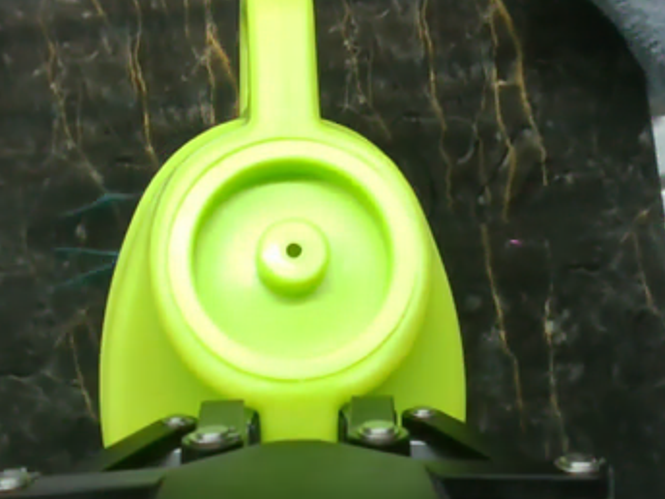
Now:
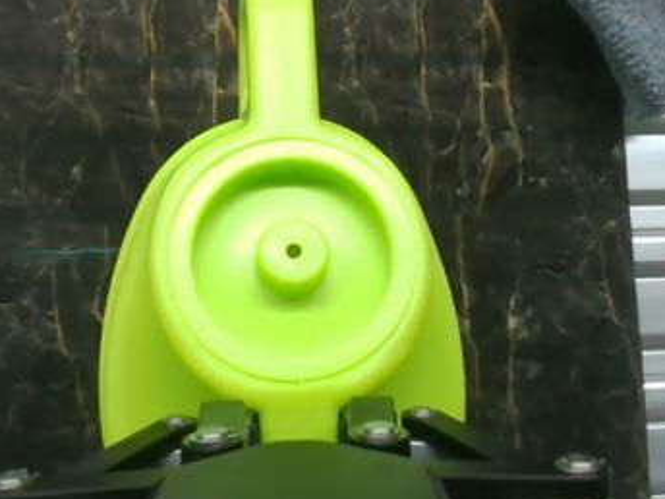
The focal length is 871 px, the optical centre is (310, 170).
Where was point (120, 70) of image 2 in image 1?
[112, 118]
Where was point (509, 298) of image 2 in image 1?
[543, 303]
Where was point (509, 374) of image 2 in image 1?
[550, 379]
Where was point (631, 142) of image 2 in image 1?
[658, 124]
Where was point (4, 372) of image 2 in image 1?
[37, 445]
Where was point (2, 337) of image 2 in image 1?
[30, 411]
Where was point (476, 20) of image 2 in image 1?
[484, 14]
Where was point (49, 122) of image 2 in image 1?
[45, 183]
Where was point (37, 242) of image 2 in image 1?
[51, 310]
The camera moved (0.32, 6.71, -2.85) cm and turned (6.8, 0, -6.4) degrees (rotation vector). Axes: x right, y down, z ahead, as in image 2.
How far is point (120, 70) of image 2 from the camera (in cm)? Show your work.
Same point in image 1: (112, 118)
Lens distortion: small
Without the rotation = (112, 118) rotated by (-6.8, 0, 6.4) degrees = (114, 200)
Parallax in y = 200 - 70 = 130 px
Pixels from centre = 200 - 170 = 30 px
Depth = (focal length * move down - pixels from centre * move ahead) / parallax = (871 * 6.71 - 30 * (-2.85)) / 130 = (5844.41 - (-85.5)) / 130 = 5929.91 / 130 = 45.6 cm
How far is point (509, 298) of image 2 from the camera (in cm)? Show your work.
Same point in image 1: (543, 303)
Lens distortion: small
Without the rotation = (543, 303) rotated by (-6.8, 0, 6.4) degrees = (527, 437)
Parallax in y = 437 - 298 = 139 px
Pixels from centre = 437 - 170 = 267 px
Depth = (focal length * move down - pixels from centre * move ahead) / parallax = (871 * 6.71 - 267 * (-2.85)) / 139 = (5844.41 - (-760.95)) / 139 = 6605.36 / 139 = 47.5 cm
